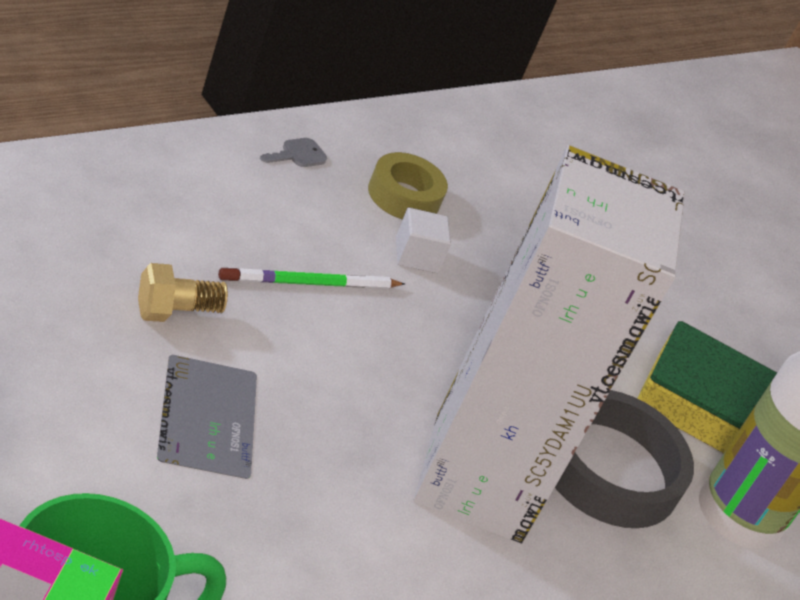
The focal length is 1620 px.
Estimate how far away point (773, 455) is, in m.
0.956
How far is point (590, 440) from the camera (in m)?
1.027
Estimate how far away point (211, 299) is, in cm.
98.1
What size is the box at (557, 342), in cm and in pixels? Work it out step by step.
Real size: about 22.7 cm
Endpoints: (470, 523), (639, 173)
Apparent size = sqrt((639 - 470)^2 + (523 - 173)^2) = 389 px
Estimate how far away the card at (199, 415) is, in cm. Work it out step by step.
Real size: about 5.4 cm
Endpoints: (162, 411), (253, 422)
Apparent size = sqrt((253 - 162)^2 + (422 - 411)^2) = 92 px
Depth = focal length * real size / apparent size = 1620 * 5.4 / 92 = 95.1 cm
